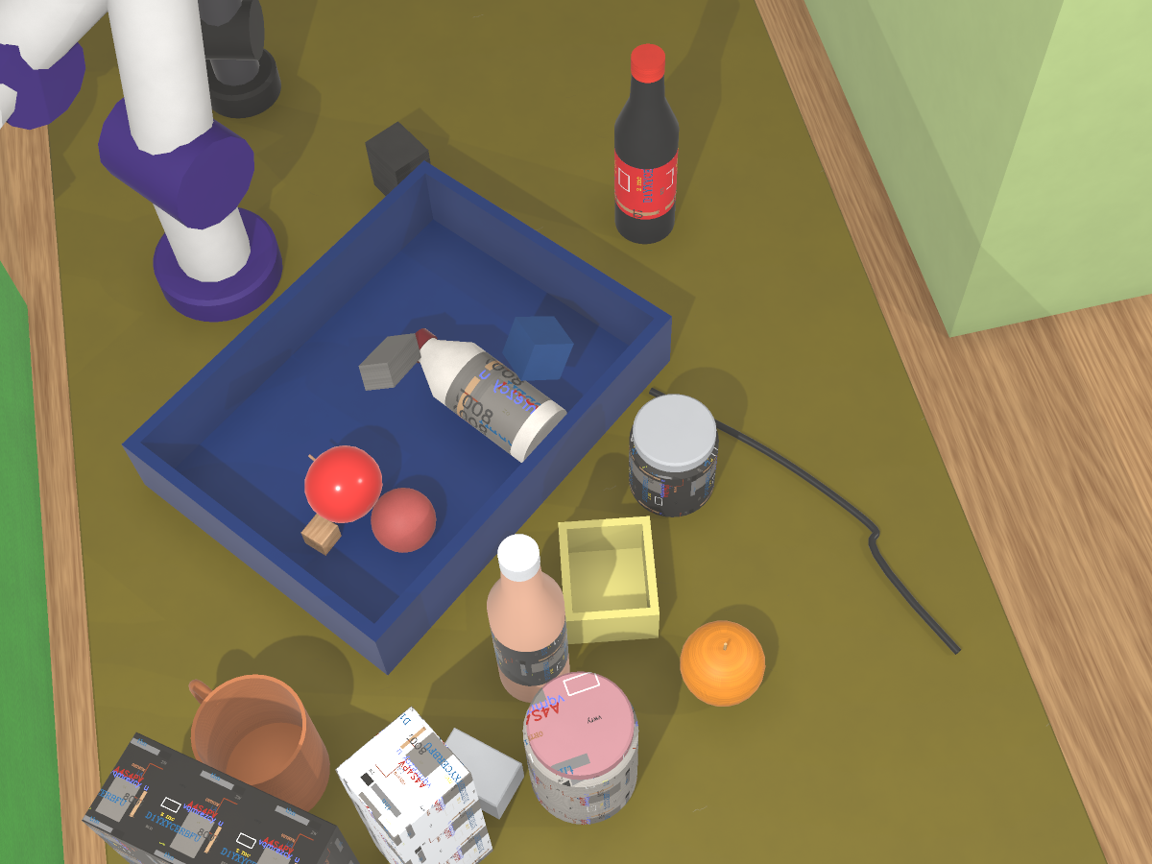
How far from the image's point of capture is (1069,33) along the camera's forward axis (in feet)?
5.759

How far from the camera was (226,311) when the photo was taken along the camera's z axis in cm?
146.1

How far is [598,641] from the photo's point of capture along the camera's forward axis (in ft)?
4.270

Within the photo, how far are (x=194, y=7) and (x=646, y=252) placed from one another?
0.500m

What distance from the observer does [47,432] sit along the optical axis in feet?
7.425

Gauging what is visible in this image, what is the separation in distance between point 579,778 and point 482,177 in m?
0.684

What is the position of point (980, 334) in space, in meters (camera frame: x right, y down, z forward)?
(0.614, -0.148, 2.305)

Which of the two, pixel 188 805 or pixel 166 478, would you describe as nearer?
pixel 188 805

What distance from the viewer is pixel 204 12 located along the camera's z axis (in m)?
1.504

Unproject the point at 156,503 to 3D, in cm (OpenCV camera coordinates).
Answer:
(-38.1, 6.5, 138.1)

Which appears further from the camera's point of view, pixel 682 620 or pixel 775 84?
pixel 775 84

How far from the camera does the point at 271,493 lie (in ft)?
4.524

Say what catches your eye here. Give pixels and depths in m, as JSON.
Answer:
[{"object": "cube", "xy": [538, 348], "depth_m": 1.337}, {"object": "jar", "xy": [582, 747], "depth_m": 1.126}]

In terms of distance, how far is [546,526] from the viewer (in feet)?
4.457

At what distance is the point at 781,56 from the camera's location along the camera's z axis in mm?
2597

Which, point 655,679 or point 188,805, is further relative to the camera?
point 655,679

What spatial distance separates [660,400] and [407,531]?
24.5cm

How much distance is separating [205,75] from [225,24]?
0.842 ft
